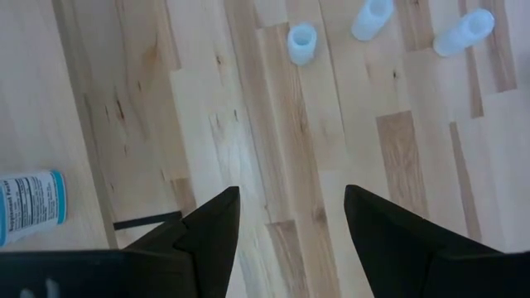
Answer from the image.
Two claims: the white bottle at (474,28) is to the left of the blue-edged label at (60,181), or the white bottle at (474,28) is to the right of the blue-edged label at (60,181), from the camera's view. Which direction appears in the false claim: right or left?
left
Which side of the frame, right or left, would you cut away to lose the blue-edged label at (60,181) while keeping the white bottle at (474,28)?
left
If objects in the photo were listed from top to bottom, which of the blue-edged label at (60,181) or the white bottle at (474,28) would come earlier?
the white bottle
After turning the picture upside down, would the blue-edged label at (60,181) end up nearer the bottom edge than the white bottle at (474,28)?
no
